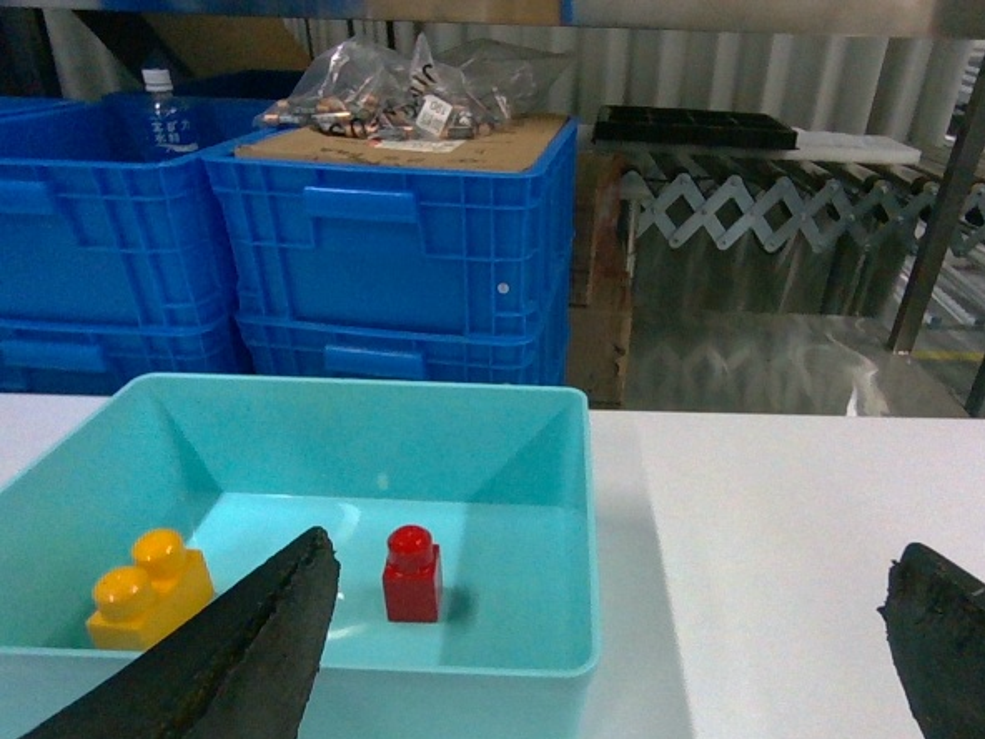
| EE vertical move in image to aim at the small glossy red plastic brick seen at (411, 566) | Down |
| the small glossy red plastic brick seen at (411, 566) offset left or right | Left: 0.087 m |
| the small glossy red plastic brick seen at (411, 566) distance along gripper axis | 0.211 m |
